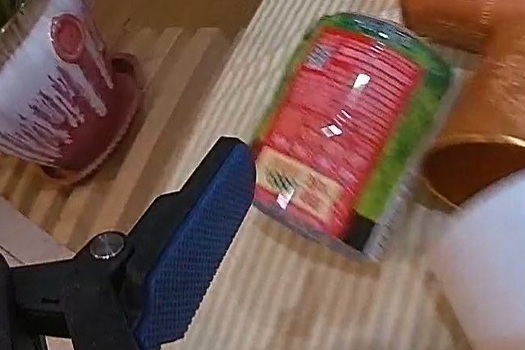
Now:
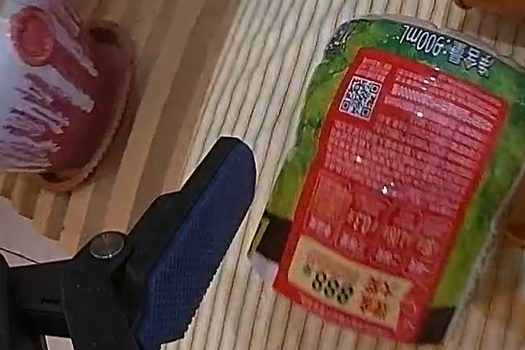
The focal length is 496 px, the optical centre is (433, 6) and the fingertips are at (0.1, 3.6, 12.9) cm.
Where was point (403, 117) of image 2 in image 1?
[347, 68]
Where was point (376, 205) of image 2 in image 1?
[321, 126]
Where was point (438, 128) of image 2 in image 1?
[372, 76]
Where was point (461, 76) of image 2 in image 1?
[390, 46]
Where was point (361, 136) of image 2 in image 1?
[317, 80]
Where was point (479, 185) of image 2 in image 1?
[397, 123]
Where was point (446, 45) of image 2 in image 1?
[382, 27]
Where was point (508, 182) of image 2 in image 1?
[422, 129]
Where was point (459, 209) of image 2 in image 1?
[381, 136]
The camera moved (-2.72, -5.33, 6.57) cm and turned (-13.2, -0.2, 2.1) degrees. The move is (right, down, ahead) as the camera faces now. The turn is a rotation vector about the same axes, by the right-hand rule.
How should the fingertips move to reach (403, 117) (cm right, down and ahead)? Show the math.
Match in image 1: (347, 68)
Lens distortion: small
Corrected for the turn = (347, 68) rotated by (13.2, 0.2, -2.1) degrees = (349, -44)
Disparity in y = -44 − 117 = -161 px
Pixels from centre = -44 − 6 = -50 px
Depth = (focal length × move down − pixels from centre × move ahead) / disparity = (496 × (-5.33) − (-50) × 6.57) / (-161) = (-2643.68 − (-328.5)) / (-161) = -2315.18 / (-161) = 14.4 cm
Right of the camera = (x − centre x) × depth / focal length = (403 − 433) × 14.4 / 496 = -0.9 cm
Down from the camera = (y − centre y) × depth / focal length = (117 − 6) × 14.4 / 496 = 3.2 cm
From the fingertips = (right, down, depth) − fingertips = (-0.9, 3.2, 14.4) − (0.1, 3.6, 12.9) = (-1.0, -0.4, 1.5) cm
Between the fingers? maybe
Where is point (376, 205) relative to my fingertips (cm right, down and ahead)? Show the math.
Match in image 1: (321, 126)
Lens distortion: significant, but it mostly cancels in the depth
Corrected for the turn = (321, 126) rotated by (13.2, 0.2, -2.1) degrees = (328, 13)
Disparity in y = 13 − 205 = -192 px
Pixels from centre = 13 − 6 = 7 px
Depth = (focal length × move down − pixels from centre × move ahead) / disparity = (496 × (-5.33) − 7 × 6.57) / (-192) = (-2643.68 − 45.99) / (-192) = -2689.67 / (-192) = 14.0 cm
Right of the camera ≈ -1.7 cm
Down from the camera ≈ 6.0 cm
From the fingertips = (right, down, depth) − fingertips = (-1.7, 6.0, 14.0) − (0.1, 3.6, 12.9) = (-1.8, 2.4, 1.1) cm
Between the fingers? no
